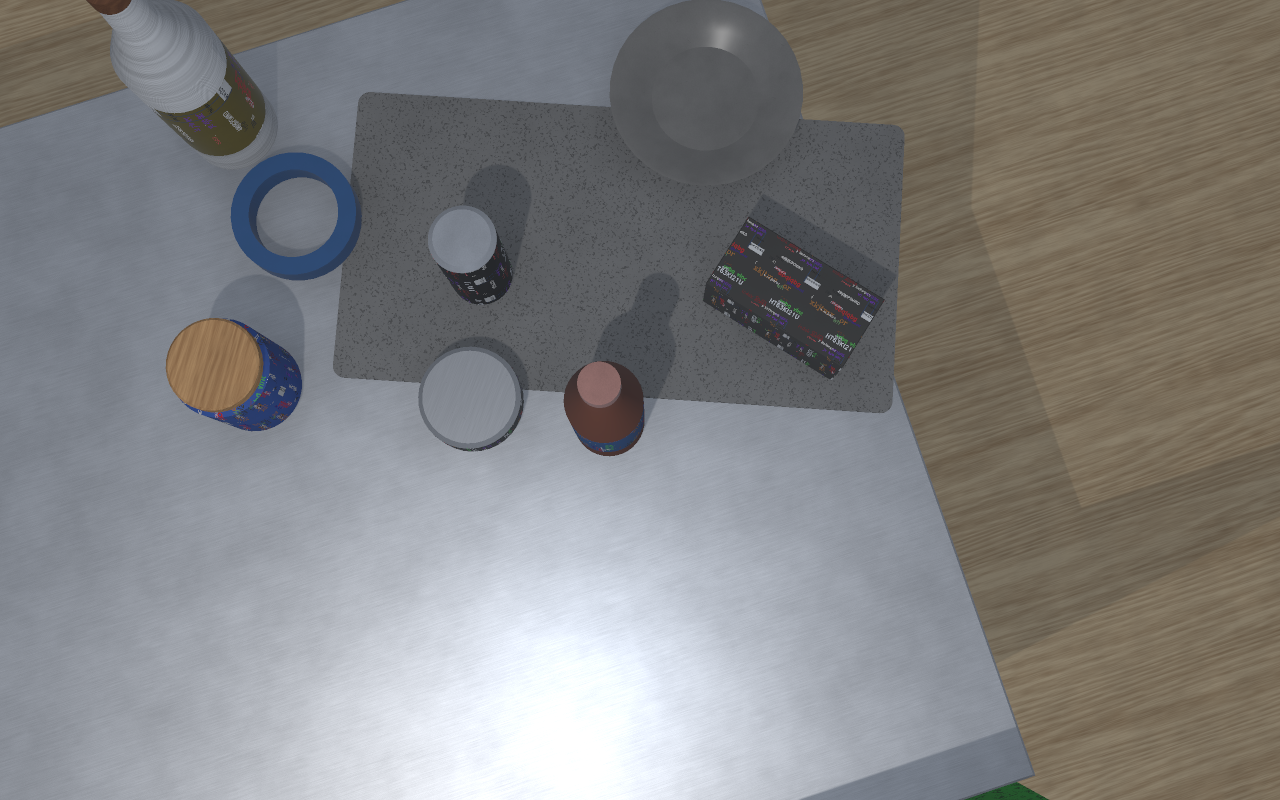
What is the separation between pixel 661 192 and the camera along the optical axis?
1223mm

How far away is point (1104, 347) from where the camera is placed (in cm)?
211.4

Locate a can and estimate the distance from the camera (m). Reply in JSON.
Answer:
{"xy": [471, 399], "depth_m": 1.166}

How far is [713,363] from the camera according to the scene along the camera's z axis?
3.948ft

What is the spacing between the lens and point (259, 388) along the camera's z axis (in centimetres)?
109.4

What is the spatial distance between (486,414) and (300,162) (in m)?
0.271

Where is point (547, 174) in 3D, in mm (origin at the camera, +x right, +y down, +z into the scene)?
(-80, -195, 1225)

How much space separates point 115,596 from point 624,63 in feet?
2.043

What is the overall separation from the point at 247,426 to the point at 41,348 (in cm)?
20.8

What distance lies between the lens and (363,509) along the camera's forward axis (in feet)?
3.911

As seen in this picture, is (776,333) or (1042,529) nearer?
(776,333)

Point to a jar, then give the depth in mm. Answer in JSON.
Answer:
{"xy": [233, 374], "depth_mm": 1078}

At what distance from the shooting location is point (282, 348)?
1186mm

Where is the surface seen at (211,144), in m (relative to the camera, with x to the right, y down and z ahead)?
(-0.351, -0.209, 1.160)

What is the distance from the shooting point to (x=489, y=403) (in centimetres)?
116.5

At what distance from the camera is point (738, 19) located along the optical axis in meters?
1.224

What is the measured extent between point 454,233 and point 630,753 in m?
0.447

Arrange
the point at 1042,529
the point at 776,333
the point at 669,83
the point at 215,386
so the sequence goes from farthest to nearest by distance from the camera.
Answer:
the point at 1042,529, the point at 669,83, the point at 776,333, the point at 215,386

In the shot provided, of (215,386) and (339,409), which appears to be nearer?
(215,386)
